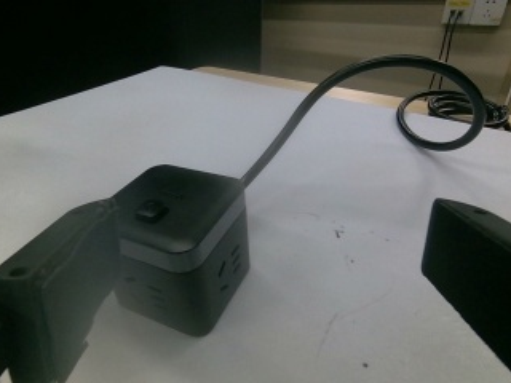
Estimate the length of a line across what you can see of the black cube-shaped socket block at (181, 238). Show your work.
Physical span ≈ 8.1 cm
Edge pixels: (180, 167), (183, 330)
Apparent span = √((183 - 180)² + (330 - 167)²) = 163 px
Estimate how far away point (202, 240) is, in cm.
14.1
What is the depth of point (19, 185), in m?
0.300
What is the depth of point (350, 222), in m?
0.227
